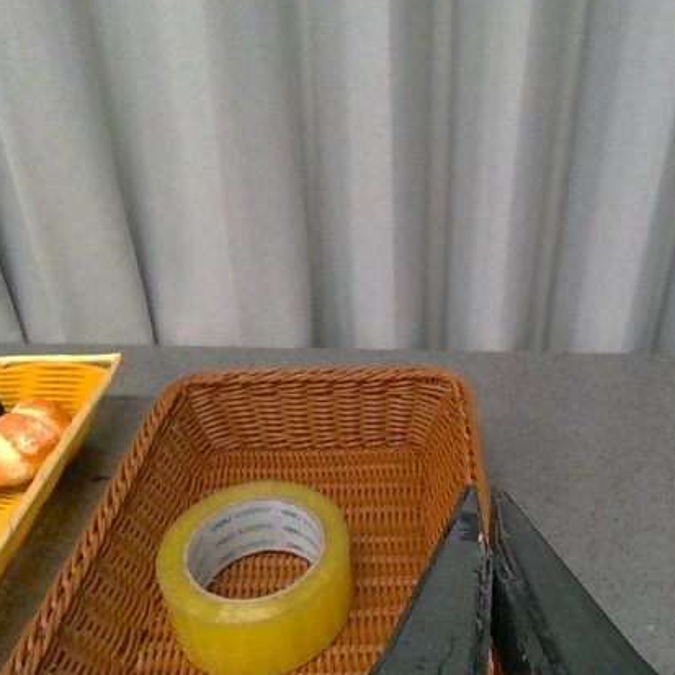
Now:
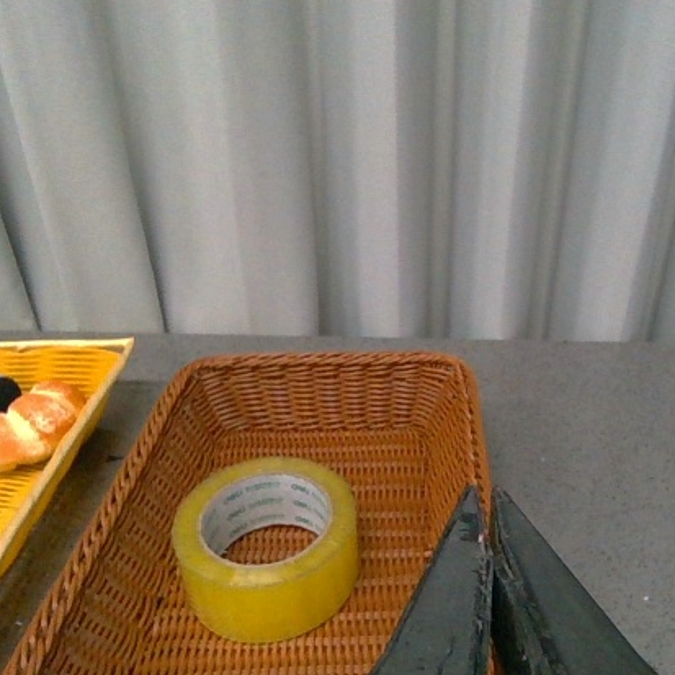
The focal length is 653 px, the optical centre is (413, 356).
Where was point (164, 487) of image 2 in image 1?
[150, 512]
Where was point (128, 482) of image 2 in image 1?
[111, 509]
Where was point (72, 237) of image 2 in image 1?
[58, 248]
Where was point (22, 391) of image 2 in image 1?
[4, 409]
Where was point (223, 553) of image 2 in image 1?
[210, 583]
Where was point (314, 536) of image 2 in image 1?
[306, 564]
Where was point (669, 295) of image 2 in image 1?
[670, 305]
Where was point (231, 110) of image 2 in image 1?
[221, 117]
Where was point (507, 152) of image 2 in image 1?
[505, 160]
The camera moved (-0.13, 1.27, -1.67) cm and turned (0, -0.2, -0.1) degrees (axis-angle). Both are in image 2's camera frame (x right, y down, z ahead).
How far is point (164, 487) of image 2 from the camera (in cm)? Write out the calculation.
Same point in image 1: (150, 512)
Lens distortion: small
Without the rotation = (150, 512) rotated by (0, 0.2, 0.1) degrees = (152, 511)
Disparity in y = 511 - 487 = 24 px
Pixels from centre = 511 - 356 = 155 px
Depth = (focal length * move down - pixels from centre * move ahead) / disparity = (653 * 1.27 - 155 * (-1.67)) / 24 = (829.31 - (-258.85)) / 24 = 1088.16 / 24 = 45.3 cm
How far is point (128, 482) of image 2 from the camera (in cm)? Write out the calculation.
Same point in image 1: (111, 509)
Lens distortion: small
Without the rotation = (111, 509) rotated by (0, 0.2, 0.1) degrees = (113, 508)
Disparity in y = 508 - 482 = 26 px
Pixels from centre = 508 - 356 = 152 px
Depth = (focal length * move down - pixels from centre * move ahead) / disparity = (653 * 1.27 - 152 * (-1.67)) / 26 = (829.31 - (-253.84)) / 26 = 1083.15 / 26 = 41.7 cm
